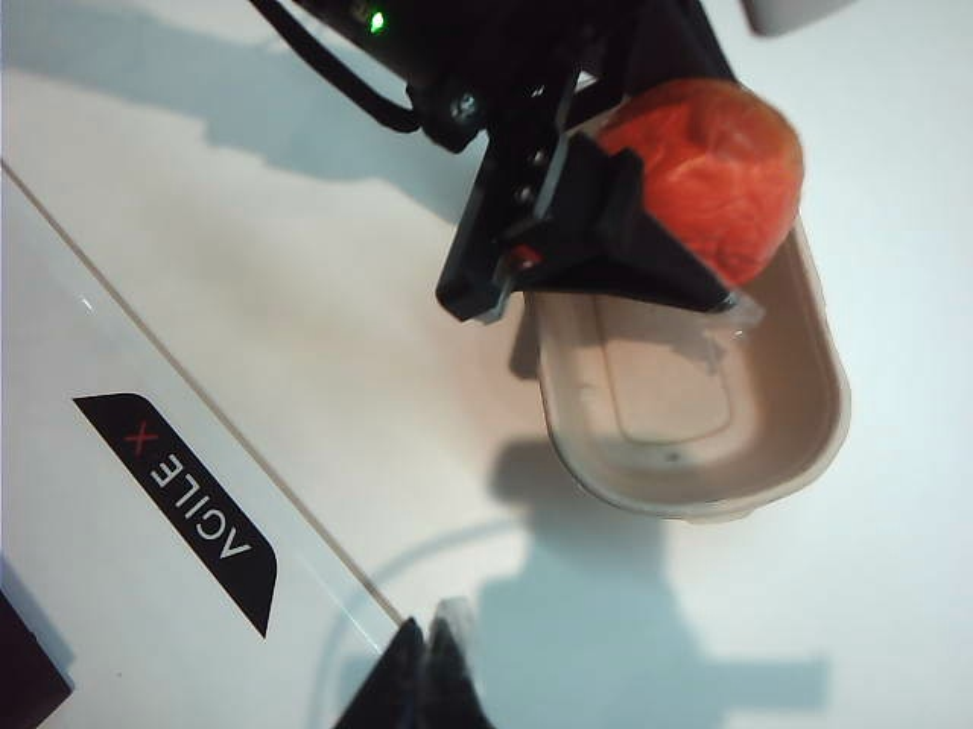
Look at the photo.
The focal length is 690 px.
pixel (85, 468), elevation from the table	0.0 cm.
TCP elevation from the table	21.6 cm.
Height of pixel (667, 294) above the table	10.6 cm.
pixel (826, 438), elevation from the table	4.8 cm.
